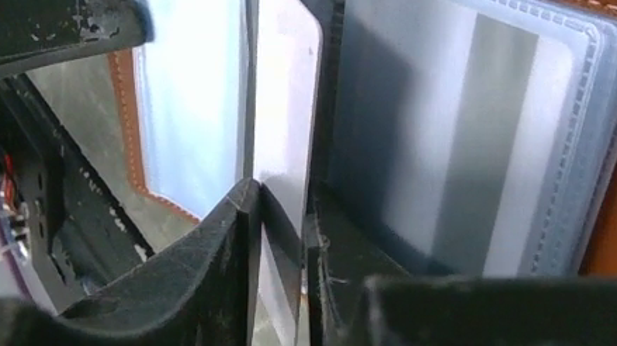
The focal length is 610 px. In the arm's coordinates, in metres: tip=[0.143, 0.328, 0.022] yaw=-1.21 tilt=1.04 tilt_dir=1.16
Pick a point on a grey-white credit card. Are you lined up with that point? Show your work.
Grey-white credit card: at (284, 103)
Spot straight below the gripper: (329, 185)
Error right in the picture ≈ 0.006 m (as if seen from straight overhead; perspective puts the point's pixel left of the landing spot)
Error up in the picture ≈ 0.025 m
Picture right, in the arm's axes = (cos(yaw), sin(yaw)) = (cos(-1.21), sin(-1.21)) = (0.353, -0.936)
Picture up, in the arm's axes = (-sin(yaw), cos(yaw)) = (0.936, 0.353)
Move = error right × picture right + error up × picture up = 0.006 × (0.353, -0.936) + 0.025 × (0.936, 0.353) = (0.026, 0.003) m
New position = tip + move = (0.143, 0.328) + (0.026, 0.003) = (0.169, 0.331) m
Length of the move = √(0.026² + 0.003²) = 0.026 m
Lined up (within 0.02 m)? 0.026 ≥ 0.02, so no
